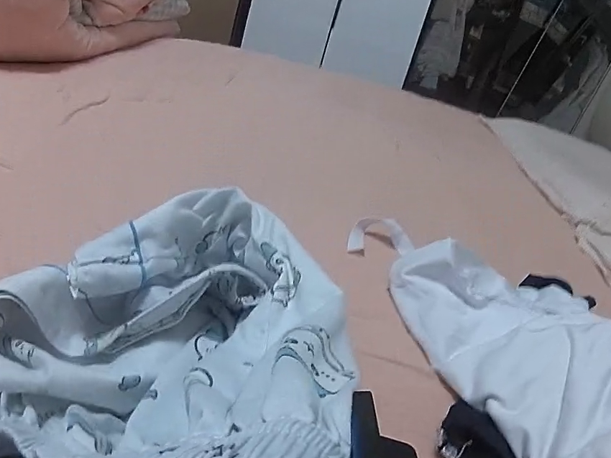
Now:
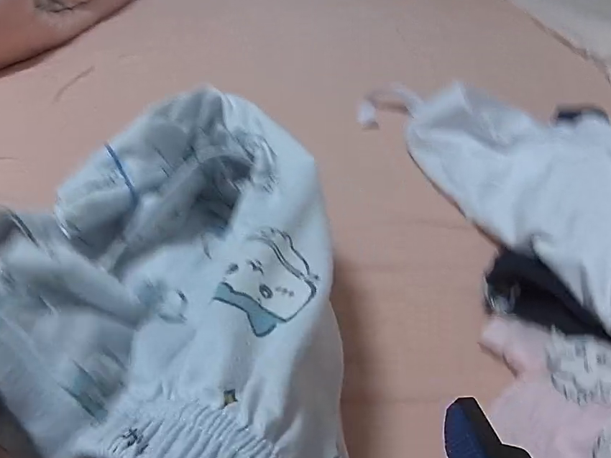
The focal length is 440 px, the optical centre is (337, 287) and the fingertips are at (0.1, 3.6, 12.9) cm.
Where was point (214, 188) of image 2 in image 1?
[218, 291]
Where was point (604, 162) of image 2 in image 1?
[562, 336]
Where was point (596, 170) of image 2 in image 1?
[554, 342]
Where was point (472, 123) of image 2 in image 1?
[452, 276]
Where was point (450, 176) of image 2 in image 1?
[423, 322]
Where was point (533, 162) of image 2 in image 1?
[499, 325]
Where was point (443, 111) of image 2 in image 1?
[430, 261]
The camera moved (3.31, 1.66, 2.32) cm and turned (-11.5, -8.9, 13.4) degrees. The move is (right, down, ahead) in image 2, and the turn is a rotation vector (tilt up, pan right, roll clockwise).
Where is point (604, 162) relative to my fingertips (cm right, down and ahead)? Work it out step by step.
In image 1: (562, 336)
Lens distortion: too large to triangulate
Depth by eye ≈ 21.1 cm
Right of the camera ≈ 15.3 cm
Down from the camera ≈ -7.1 cm
Offset = (right, down, depth) − fingertips = (15.3, -7.1, 21.1) − (0.1, 3.6, 12.9) = (15.2, -10.7, 8.2) cm
Between the fingers? no
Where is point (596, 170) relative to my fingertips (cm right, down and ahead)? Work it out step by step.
In image 1: (554, 342)
Lens distortion: too large to triangulate
Depth by eye ≈ 21.1 cm
Right of the camera ≈ 14.6 cm
Down from the camera ≈ -6.6 cm
Offset = (right, down, depth) − fingertips = (14.6, -6.6, 21.1) − (0.1, 3.6, 12.9) = (14.5, -10.2, 8.2) cm
Between the fingers? no
